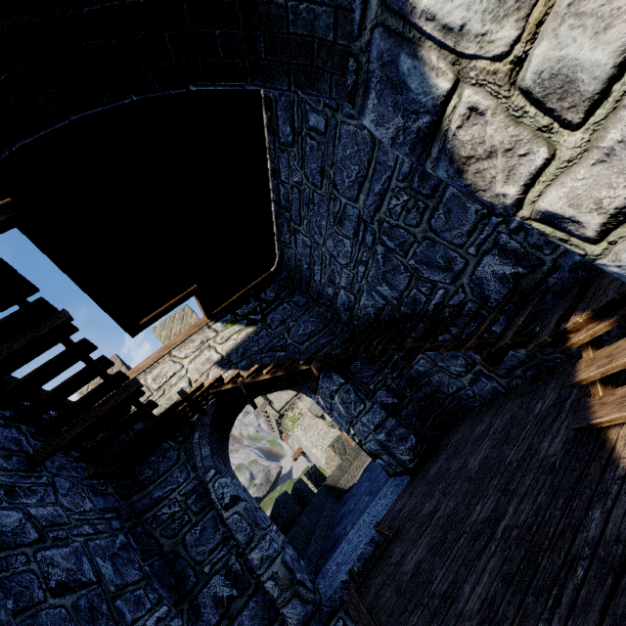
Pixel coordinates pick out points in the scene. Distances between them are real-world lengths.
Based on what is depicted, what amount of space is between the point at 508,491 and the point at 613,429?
3.66 feet

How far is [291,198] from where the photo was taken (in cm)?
639

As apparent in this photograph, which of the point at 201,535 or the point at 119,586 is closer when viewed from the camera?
the point at 119,586

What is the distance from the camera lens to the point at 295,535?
786 centimetres

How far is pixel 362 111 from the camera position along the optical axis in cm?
225

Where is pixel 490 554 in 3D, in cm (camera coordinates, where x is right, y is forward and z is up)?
(146, 257, -198)

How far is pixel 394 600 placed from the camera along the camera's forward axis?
334 centimetres

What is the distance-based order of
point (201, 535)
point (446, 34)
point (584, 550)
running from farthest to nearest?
point (201, 535), point (584, 550), point (446, 34)

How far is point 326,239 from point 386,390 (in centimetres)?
374

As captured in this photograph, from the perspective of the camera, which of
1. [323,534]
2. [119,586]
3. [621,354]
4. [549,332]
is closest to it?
[621,354]

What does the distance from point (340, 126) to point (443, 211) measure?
1890mm

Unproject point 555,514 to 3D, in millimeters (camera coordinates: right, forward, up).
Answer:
(1757, 2271, -1466)

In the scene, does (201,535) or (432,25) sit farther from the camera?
(201,535)

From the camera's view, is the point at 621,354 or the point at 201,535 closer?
the point at 621,354

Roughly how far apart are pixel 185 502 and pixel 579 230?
23.4ft

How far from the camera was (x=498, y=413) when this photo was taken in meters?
4.87

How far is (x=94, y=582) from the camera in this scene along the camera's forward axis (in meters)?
3.91

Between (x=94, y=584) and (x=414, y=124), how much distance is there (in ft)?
19.6

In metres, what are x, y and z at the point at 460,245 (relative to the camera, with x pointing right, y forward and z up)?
(2.00, 4.25, 0.91)

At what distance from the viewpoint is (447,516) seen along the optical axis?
373 centimetres

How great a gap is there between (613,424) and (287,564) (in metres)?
5.46

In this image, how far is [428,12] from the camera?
1.61 metres

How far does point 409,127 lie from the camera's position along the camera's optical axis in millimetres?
2061
